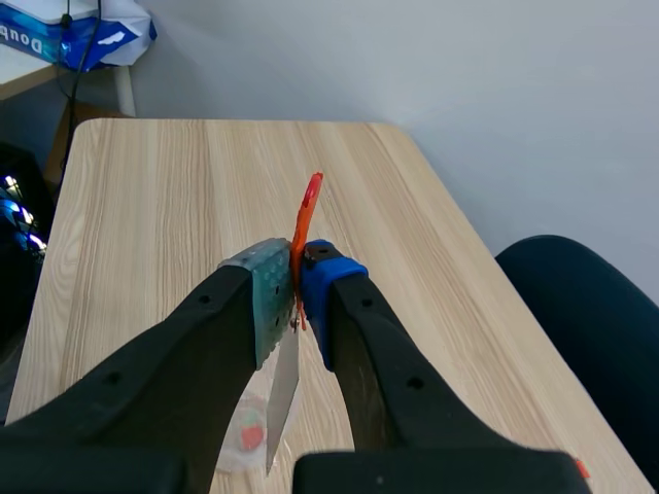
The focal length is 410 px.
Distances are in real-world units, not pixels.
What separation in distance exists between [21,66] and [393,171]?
2.260 feet

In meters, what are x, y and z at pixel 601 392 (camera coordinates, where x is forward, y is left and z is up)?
(0.488, -0.327, -0.182)

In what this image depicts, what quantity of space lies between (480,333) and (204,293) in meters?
0.48

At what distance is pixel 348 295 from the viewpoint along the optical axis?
94mm

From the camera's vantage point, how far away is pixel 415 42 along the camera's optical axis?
0.72 m

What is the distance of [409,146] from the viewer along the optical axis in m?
0.78

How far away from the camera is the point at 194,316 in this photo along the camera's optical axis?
0.08 meters

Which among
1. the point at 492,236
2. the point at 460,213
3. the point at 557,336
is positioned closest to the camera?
the point at 557,336

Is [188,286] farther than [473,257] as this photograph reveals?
No

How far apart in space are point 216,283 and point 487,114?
0.77 meters

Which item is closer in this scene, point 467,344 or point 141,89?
point 467,344

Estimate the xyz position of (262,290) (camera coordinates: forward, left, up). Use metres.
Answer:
(0.109, 0.020, -0.012)

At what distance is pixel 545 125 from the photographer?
73.4 centimetres

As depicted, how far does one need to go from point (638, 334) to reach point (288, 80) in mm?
733

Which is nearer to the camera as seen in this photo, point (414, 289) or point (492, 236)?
point (414, 289)

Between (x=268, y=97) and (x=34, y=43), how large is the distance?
1.400ft

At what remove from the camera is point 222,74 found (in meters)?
0.86

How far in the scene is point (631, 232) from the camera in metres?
0.81

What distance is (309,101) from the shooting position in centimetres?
84.5

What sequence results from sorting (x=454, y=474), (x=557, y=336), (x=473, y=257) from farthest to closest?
(x=473, y=257) > (x=557, y=336) > (x=454, y=474)

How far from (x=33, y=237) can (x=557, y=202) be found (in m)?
1.32

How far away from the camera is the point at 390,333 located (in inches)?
3.07

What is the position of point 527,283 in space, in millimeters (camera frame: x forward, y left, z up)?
(576, -276, -56)
